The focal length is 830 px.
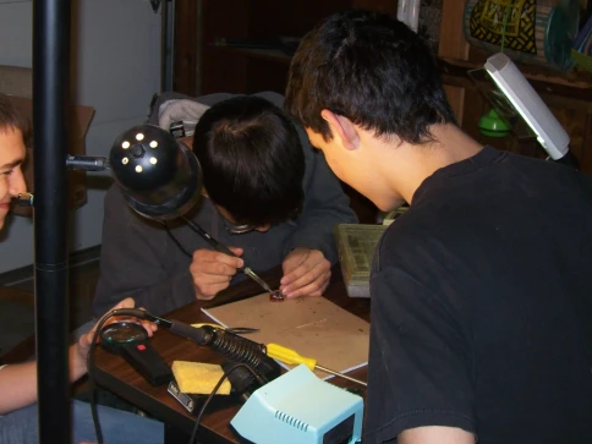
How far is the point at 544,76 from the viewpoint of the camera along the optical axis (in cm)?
282

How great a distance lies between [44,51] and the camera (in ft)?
2.36

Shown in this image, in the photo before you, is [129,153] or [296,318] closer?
[129,153]

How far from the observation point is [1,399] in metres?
1.56

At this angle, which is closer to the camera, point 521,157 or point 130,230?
point 521,157

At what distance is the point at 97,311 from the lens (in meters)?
1.85

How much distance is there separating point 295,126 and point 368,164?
69 cm

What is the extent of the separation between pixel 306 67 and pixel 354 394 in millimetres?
501

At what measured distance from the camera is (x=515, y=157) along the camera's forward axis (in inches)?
42.3

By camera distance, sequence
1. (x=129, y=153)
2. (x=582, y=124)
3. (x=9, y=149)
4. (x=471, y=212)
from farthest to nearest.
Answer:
(x=582, y=124)
(x=9, y=149)
(x=471, y=212)
(x=129, y=153)

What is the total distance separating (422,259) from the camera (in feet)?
3.11

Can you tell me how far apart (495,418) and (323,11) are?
2.89m

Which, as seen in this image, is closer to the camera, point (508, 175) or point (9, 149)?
point (508, 175)

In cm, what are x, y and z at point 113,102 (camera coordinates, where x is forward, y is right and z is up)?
(362, -81, 53)

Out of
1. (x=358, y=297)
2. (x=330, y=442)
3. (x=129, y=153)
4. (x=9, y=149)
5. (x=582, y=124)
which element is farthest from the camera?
(x=582, y=124)

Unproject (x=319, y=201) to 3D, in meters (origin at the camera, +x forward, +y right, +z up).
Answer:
(2.13, 0.06, 0.05)

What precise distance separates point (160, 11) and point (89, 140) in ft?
2.19

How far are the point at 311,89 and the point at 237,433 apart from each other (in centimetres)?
53

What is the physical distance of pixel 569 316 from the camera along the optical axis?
3.22 feet

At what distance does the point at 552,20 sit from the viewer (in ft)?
8.16

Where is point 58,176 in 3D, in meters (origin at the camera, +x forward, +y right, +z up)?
(0.76, -0.22, 0.04)

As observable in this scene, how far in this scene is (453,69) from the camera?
302cm

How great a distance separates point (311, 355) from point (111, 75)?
2459 millimetres
